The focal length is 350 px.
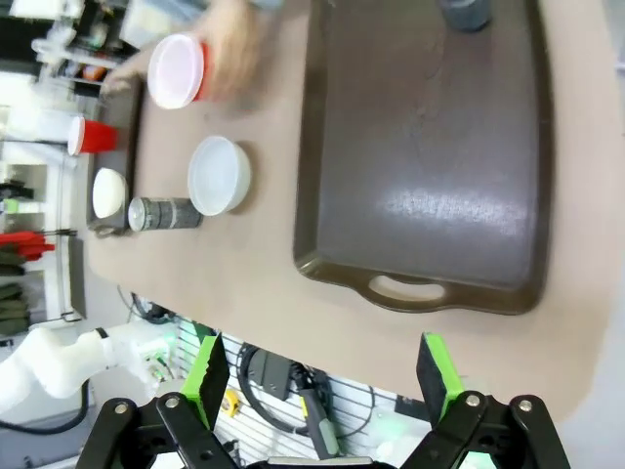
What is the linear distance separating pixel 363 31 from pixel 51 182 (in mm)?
3997

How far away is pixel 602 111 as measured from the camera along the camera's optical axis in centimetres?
24.3

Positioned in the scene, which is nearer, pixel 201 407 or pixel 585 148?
pixel 201 407

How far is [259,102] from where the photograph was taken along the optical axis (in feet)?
1.622

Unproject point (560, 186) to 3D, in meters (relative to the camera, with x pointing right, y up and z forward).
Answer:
(0.235, 0.054, 0.278)

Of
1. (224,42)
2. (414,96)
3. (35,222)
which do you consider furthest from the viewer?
(35,222)

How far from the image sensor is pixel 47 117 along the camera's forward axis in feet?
9.539

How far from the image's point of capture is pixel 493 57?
0.975 feet

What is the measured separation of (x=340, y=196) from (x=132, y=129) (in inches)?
22.07

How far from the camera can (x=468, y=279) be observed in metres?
0.336

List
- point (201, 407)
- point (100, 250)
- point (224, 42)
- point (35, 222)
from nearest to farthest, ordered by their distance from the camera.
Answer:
point (201, 407) < point (224, 42) < point (100, 250) < point (35, 222)

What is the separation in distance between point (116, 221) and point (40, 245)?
327.7cm

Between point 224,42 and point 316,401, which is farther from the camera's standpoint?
point 316,401

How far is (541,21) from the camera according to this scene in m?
0.246

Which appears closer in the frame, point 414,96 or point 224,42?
point 414,96

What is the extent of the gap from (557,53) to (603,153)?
112mm

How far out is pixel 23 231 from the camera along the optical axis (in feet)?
9.287

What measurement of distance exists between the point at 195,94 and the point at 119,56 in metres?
2.848

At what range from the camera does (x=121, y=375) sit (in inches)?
107.97

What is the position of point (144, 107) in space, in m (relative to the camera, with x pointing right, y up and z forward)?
(-0.387, 0.308, 0.709)

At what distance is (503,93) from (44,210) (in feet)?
13.677

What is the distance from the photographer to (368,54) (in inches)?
15.05

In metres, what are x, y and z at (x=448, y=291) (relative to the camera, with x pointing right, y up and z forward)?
(0.138, -0.050, 0.342)
